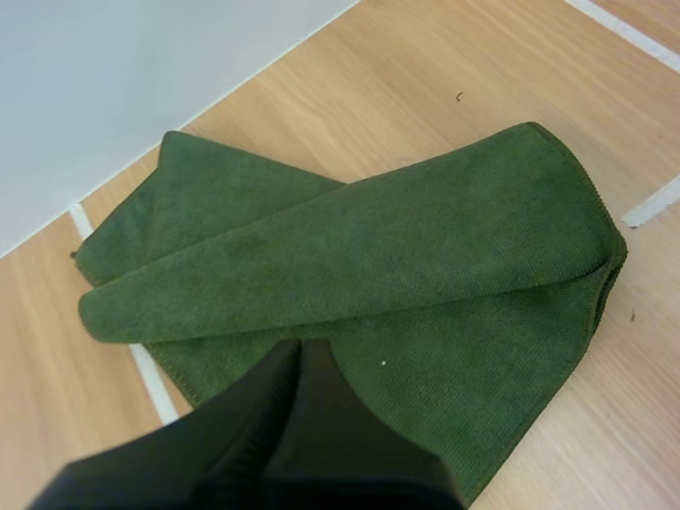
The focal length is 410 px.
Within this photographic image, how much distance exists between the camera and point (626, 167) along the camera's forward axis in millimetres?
277

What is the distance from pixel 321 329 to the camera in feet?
0.88

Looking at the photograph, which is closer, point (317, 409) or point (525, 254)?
point (317, 409)

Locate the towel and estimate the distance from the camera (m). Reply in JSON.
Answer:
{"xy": [404, 245], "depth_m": 0.270}

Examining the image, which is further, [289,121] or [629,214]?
[289,121]

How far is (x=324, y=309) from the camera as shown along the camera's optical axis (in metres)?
0.26

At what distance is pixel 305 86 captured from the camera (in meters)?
0.35

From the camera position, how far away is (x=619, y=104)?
0.29 metres

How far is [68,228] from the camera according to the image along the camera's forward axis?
33.9 cm

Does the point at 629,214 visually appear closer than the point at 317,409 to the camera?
No

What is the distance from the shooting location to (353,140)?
0.32 metres

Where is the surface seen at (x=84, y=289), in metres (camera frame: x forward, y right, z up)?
(0.317, -0.204, -0.029)

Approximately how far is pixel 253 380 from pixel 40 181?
344 millimetres

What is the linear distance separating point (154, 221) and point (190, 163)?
54 mm

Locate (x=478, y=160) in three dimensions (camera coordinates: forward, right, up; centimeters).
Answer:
(28.2, 9.0, 6.3)

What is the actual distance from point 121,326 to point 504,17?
37.6cm

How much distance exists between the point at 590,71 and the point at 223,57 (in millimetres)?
292

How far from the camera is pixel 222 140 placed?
34.2cm
